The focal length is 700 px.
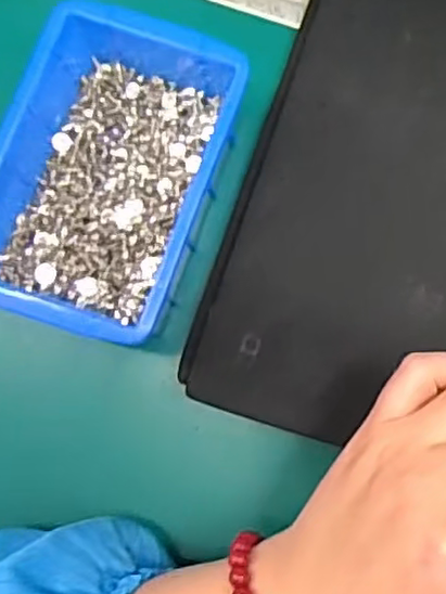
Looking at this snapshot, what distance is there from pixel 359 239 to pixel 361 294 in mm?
27

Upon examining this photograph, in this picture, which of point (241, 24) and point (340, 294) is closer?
point (340, 294)

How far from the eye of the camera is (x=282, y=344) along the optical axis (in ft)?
1.066

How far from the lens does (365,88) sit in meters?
0.339

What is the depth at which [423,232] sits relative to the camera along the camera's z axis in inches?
12.94

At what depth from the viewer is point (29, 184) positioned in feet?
1.174

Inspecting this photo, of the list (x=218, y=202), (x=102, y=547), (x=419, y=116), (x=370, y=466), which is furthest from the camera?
(x=218, y=202)

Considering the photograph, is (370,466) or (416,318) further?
(416,318)

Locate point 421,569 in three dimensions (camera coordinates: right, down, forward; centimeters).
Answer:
(6.0, 8.2, 20.8)

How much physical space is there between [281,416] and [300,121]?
0.143m

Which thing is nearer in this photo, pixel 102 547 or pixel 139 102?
pixel 102 547

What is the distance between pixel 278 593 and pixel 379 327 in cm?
12.6

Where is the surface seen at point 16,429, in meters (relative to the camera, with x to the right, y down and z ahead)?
(-0.112, 0.073, 0.406)

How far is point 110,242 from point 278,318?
94 mm

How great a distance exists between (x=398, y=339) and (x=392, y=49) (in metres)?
0.147

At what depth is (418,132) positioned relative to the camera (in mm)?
336

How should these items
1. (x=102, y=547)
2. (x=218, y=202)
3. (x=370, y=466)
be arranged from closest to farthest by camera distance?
(x=370, y=466), (x=102, y=547), (x=218, y=202)

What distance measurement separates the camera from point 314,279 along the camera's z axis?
329mm

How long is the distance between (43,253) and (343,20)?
18.9cm

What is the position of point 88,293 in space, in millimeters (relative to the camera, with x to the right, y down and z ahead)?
(-63, -2, 346)

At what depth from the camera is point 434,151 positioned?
1.097 feet

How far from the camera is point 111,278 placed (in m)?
0.351

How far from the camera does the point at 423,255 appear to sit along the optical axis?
326mm
